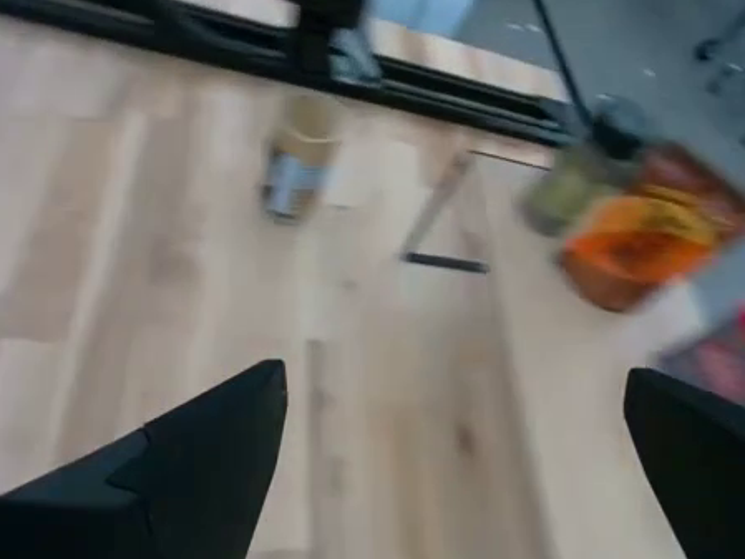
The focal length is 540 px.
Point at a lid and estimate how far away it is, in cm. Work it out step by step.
Pixel: (623, 128)
Endpoints: (598, 105), (641, 147)
Apparent span = √((641 − 598)² + (147 − 105)²) = 60 px
Actual span ≈ 3.9 cm
Distance from the camera = focal length × actual span / apparent span = 540 × 3.9 / 60 = 35.1 cm
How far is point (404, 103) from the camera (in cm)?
67.1
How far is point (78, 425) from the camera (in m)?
0.37
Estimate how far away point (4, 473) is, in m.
0.34
